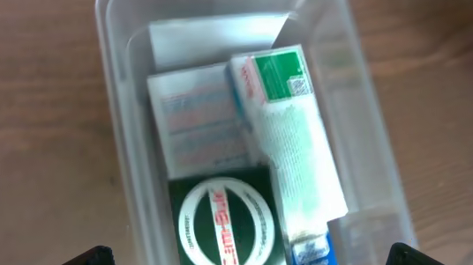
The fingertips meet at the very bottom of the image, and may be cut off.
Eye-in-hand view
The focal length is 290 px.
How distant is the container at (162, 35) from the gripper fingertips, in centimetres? About 16 cm.
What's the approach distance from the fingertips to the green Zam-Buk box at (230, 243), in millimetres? Approx. 54 mm.
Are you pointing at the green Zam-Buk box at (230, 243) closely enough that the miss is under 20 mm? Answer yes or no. no
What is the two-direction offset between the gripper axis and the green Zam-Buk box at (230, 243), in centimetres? Left by 1 cm; down by 4 cm.
